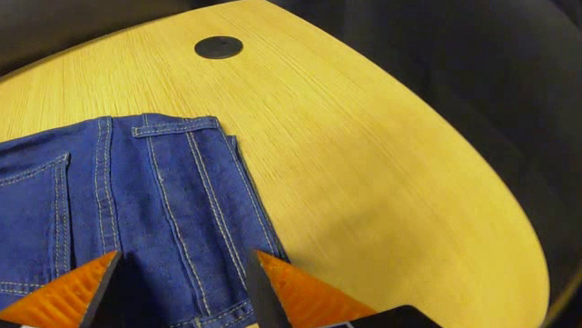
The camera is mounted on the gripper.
(1) how much further is the point at column 317, row 13 than the cap near column 218, row 46 from the cam
[cm]
Solution: It's 23.9 cm farther away.
(2) How much distance lies between the point at column 340, row 253 and the jeans near column 147, row 208, point to point (cm)?
Solution: My estimate is 13.1 cm.
(3) Report the depth value at the jeans near column 147, row 208. [cm]
Solution: Depth: 16.9 cm.
(4) Distance between the point at column 317, row 13 and the cap near column 218, row 46 please
[cm]
Solution: That's roughly 35.0 cm.
(5) Which one is farther, camera-wise: the point at column 141, row 211 or the point at column 394, row 115?
Solution: The point at column 394, row 115 is deeper.
(6) Which is closer: the point at column 340, row 121, the point at column 340, row 253?
Solution: The point at column 340, row 253 is closer.
